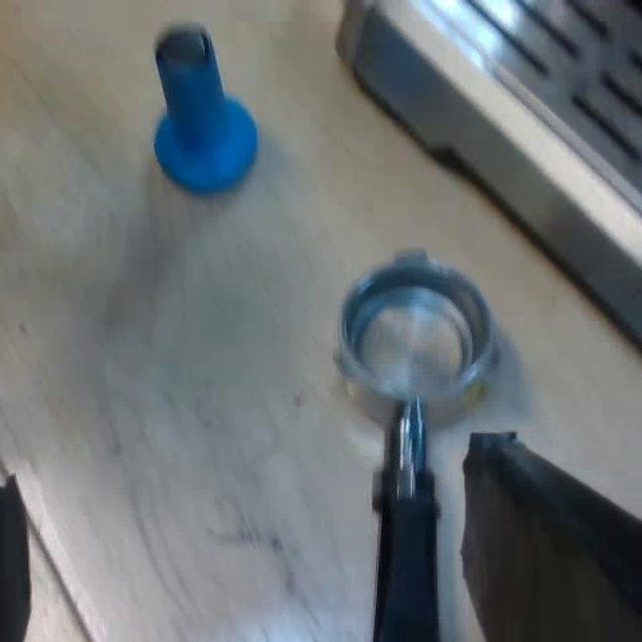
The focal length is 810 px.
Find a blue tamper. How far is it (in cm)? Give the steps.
Location: (199, 114)
Edge pixels: (205, 31), (205, 194)
Apparent size = 194 - 31 = 163 px
Real size ≈ 7.6 cm
Depth = focal length · real size / apparent size = 810 · 7.6 / 163 = 37.8 cm
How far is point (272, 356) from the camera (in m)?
0.36
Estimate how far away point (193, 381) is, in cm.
36.2
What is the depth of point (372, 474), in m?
0.34
